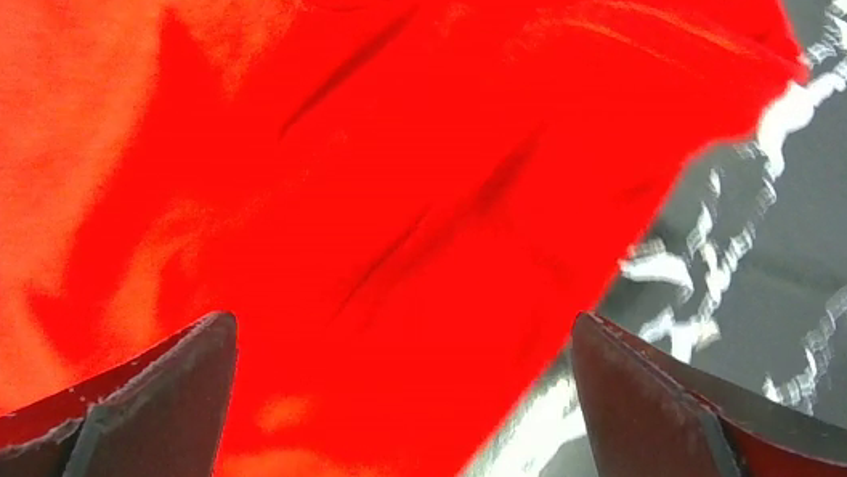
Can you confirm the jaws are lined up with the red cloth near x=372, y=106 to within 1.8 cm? No
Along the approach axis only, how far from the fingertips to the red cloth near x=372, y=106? 4.8 cm
